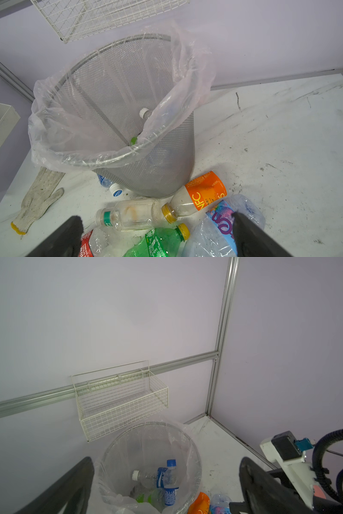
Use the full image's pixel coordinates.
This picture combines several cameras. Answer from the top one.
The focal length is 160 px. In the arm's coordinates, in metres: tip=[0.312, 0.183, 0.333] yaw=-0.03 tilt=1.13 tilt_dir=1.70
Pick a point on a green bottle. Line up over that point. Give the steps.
Green bottle: at (152, 249)
Where the gripper would land: (199, 245)
Error right in the image ≈ -0.094 m
Error up in the image ≈ -0.004 m
Image right, in the arm's axes = (cos(yaw), sin(yaw)) = (cos(-0.03), sin(-0.03)) = (1.000, -0.030)
Image up, in the arm's axes = (-sin(yaw), cos(yaw)) = (0.030, 1.000)
Move = error right · image right + error up · image up = -0.094 · (1.000, -0.030) + (-0.004) · (0.030, 1.000) = (-0.094, -0.001) m
Target = tip + move = (0.312, 0.183) + (-0.094, -0.001) = (0.218, 0.182) m
Length of the move = √((-0.094)² + (-0.001)²) = 0.094 m
Lined up already (within 0.02 m)? 0.094 ≥ 0.02, so no
